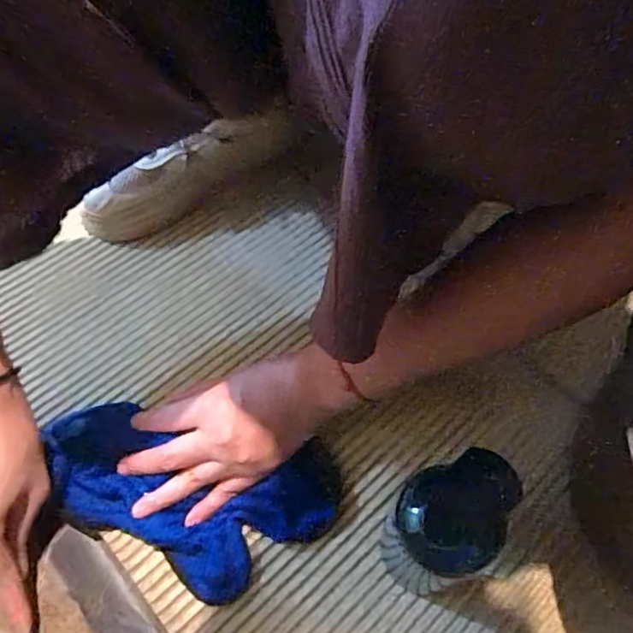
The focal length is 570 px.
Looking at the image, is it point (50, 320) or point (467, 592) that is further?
point (50, 320)

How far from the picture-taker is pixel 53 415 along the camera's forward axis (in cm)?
45.8

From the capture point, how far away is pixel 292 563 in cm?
41.0

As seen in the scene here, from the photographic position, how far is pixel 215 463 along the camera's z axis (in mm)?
403

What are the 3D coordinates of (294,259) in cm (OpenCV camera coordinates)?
(-2.1, -5.4, 54.5)

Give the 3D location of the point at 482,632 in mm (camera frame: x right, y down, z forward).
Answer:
(112, 213, 386)

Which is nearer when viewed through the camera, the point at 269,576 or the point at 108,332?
the point at 269,576

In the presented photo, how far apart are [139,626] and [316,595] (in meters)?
0.126

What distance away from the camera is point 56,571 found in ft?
1.373

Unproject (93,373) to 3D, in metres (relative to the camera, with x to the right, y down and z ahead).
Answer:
(-0.189, 0.048, 0.485)

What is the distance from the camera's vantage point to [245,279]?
537mm

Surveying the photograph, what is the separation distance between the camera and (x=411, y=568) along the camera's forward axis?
40.3 centimetres

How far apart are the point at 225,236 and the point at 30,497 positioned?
28.3 cm

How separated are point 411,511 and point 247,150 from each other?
39.1cm

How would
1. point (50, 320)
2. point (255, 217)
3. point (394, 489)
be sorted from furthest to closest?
point (255, 217)
point (50, 320)
point (394, 489)

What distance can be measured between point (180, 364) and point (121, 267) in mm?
122

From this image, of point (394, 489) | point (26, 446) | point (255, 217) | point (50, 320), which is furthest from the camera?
point (255, 217)

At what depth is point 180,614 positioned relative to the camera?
39.2 cm

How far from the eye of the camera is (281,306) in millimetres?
520

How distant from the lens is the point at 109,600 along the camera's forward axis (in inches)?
16.11

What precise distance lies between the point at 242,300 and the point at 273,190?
0.411ft

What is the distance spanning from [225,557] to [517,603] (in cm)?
20.5

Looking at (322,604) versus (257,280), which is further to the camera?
(257,280)
